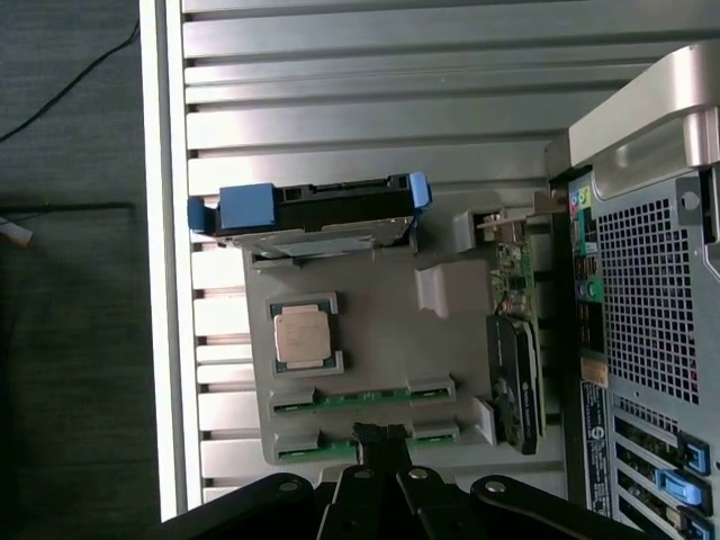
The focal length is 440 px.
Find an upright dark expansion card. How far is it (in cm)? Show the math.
Position in the image: (519, 381)
Endpoints: (507, 222), (521, 451)
Span in pixels = sqrt((521 - 507)^2 + (451 - 222)^2) = 229 px
Physical span ≈ 15.5 cm
Distance from the camera = focal length * physical span / span in pixels = 440 * 15.5 / 229 = 29.8 cm
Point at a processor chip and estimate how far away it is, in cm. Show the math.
Position in the image: (304, 335)
Endpoints: (274, 338), (330, 331)
Span in pixels = sqrt((330 - 274)^2 + (338 - 331)^2) = 56 px
Physical span ≈ 4.5 cm
Distance from the camera = focal length * physical span / span in pixels = 440 * 4.5 / 56 = 35.4 cm
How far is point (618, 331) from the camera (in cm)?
29.6
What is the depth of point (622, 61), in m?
0.374
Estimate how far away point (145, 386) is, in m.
1.213
